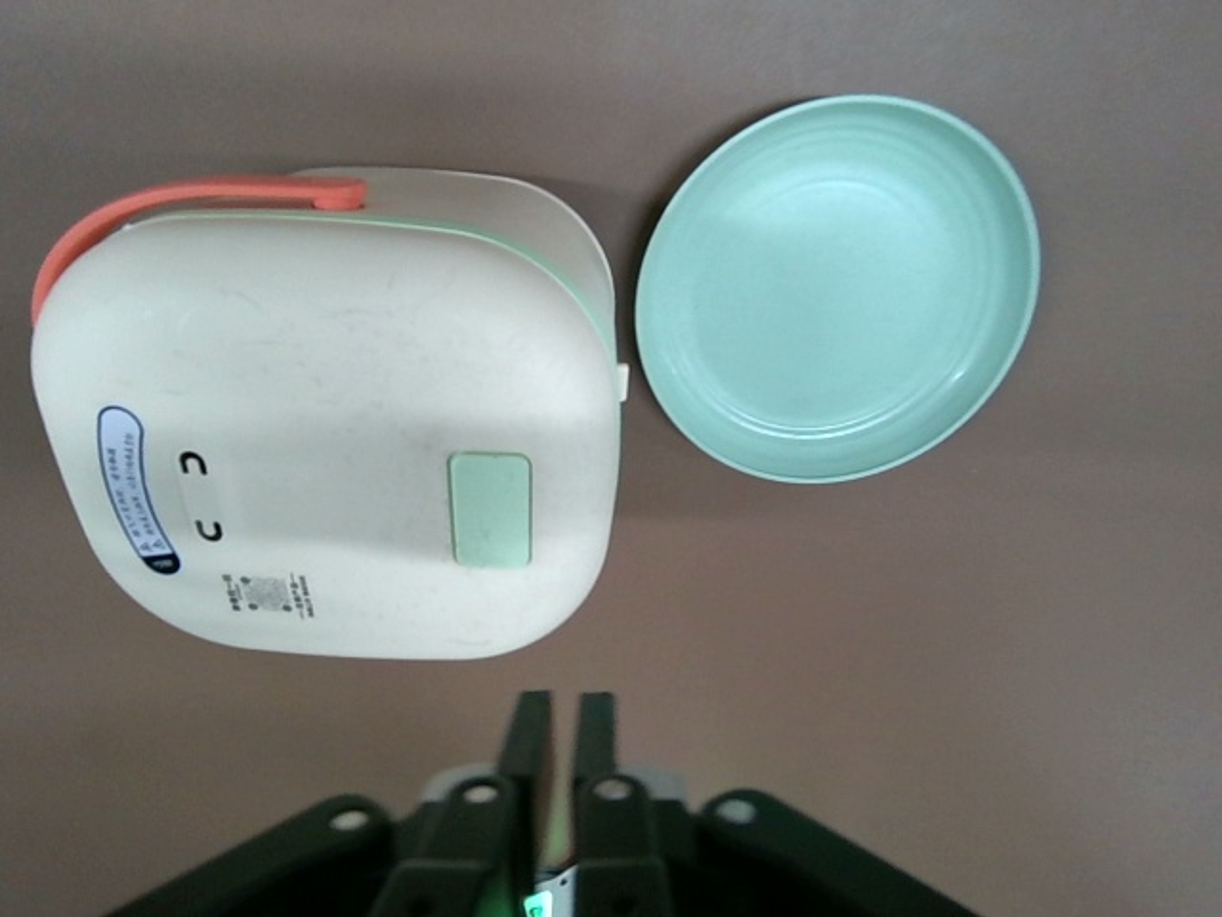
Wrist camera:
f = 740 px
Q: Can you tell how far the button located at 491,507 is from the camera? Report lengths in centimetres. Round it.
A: 24
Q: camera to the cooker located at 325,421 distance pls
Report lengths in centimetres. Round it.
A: 22
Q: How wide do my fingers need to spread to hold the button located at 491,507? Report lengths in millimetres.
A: 26
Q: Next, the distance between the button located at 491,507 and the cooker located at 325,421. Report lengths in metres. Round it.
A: 0.06
